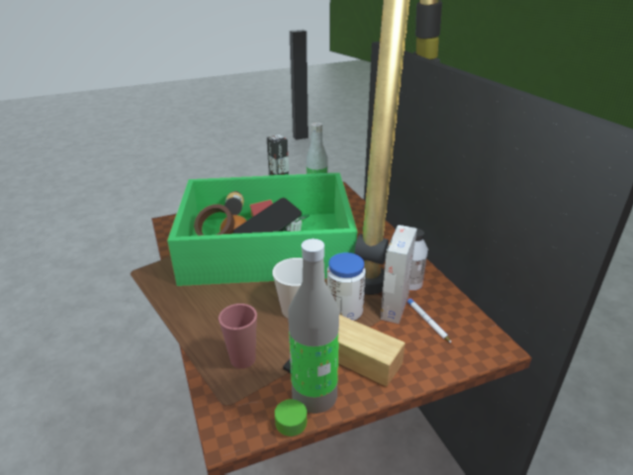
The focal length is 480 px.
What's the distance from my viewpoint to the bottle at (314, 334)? 0.679 meters
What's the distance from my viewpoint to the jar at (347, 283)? 0.895 meters
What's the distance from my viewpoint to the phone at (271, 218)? 1.124 meters
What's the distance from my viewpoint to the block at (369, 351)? 0.812 meters
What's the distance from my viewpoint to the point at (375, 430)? 1.452 meters
